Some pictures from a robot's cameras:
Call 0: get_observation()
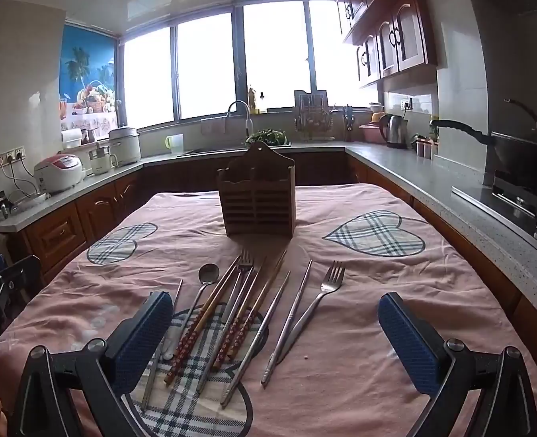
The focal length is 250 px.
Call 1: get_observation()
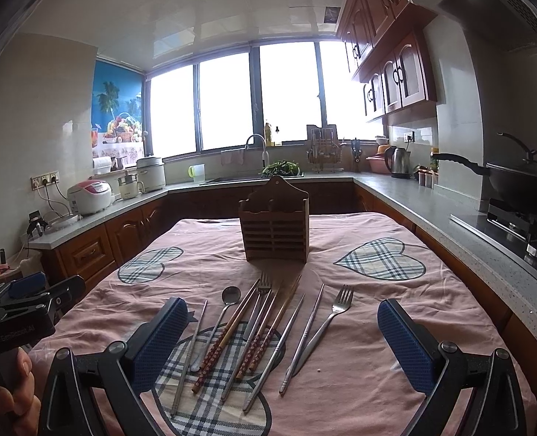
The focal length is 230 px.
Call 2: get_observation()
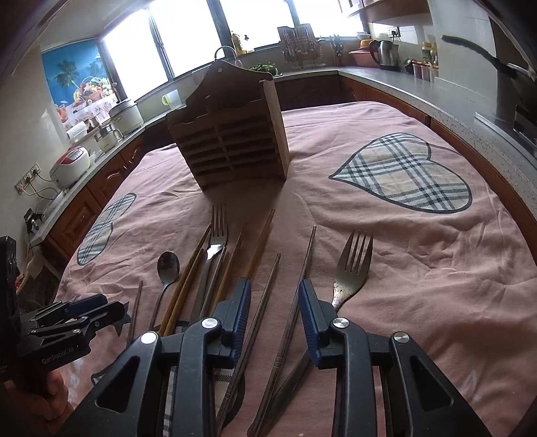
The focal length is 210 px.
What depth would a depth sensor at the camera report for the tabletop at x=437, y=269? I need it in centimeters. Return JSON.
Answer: {"result_cm": 13.5}
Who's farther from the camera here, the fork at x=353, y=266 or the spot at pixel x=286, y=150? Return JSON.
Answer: {"result": "spot at pixel x=286, y=150"}
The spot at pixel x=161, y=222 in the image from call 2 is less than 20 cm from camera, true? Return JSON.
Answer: {"result": false}
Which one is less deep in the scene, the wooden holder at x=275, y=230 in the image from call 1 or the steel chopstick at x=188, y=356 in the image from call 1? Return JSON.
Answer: {"result": "steel chopstick"}
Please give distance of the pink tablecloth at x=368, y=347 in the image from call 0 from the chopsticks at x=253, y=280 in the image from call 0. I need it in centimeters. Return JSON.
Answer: {"result_cm": 20.1}
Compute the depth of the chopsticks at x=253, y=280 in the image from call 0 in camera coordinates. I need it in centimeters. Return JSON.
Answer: {"result_cm": 37.3}
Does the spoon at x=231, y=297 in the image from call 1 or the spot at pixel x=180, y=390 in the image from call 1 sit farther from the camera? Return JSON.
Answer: {"result": "spoon at x=231, y=297 in the image from call 1"}
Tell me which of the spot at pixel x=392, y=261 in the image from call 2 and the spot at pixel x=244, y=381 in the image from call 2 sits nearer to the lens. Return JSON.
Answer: {"result": "spot at pixel x=244, y=381 in the image from call 2"}
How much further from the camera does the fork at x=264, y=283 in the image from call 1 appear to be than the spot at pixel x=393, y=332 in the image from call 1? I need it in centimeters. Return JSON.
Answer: {"result_cm": 32.8}
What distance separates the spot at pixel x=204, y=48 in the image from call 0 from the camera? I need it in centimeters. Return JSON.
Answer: {"result_cm": 194.4}
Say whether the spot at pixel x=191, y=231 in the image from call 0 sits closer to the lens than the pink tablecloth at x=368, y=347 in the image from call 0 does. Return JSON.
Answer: {"result": false}
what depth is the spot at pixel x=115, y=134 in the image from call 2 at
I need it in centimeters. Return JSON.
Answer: {"result_cm": 112.1}
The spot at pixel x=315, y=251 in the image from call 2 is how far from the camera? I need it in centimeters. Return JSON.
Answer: {"result_cm": 18.5}
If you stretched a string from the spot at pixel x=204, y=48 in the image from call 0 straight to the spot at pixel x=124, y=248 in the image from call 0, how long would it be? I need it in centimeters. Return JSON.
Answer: {"result_cm": 229.3}
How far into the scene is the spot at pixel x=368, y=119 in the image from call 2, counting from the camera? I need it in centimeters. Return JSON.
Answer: {"result_cm": 36.7}
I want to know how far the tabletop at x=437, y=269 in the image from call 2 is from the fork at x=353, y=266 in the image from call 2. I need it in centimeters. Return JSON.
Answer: {"result_cm": 8.0}
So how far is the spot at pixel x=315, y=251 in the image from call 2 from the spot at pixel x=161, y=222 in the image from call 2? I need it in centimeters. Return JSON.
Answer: {"result_cm": 22.7}
